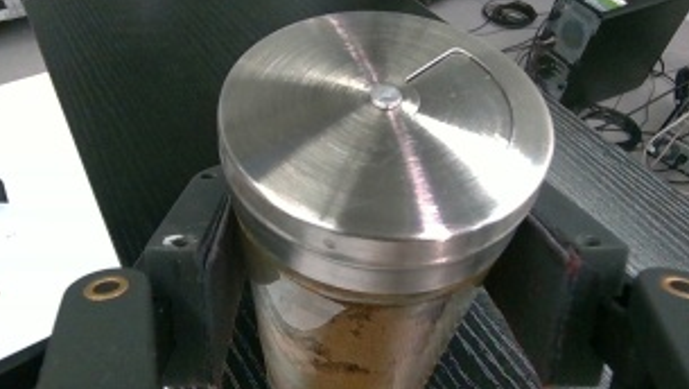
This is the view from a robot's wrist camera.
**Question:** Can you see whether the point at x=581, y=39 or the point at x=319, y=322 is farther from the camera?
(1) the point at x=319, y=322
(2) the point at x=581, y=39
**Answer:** 2

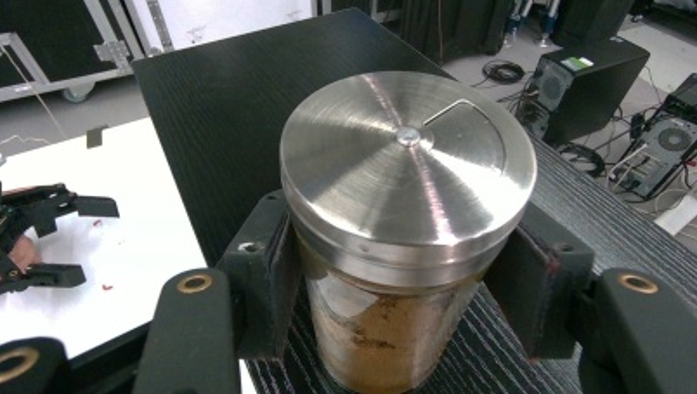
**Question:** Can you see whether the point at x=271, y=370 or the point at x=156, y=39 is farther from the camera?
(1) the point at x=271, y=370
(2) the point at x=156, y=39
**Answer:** 2

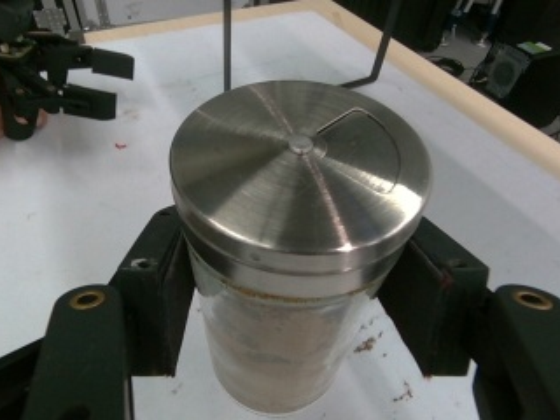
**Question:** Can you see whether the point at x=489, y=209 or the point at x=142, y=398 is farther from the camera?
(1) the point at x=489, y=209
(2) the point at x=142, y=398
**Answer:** 1

